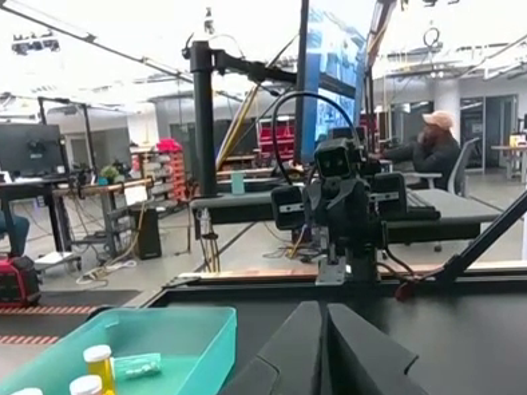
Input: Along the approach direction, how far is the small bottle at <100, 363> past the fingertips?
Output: 27.8 cm
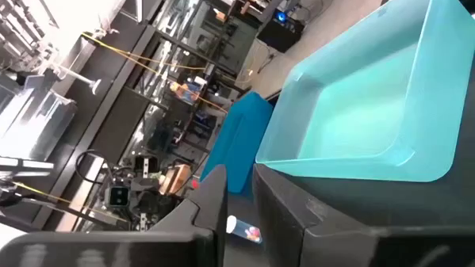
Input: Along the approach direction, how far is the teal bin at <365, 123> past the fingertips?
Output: 20.6 cm
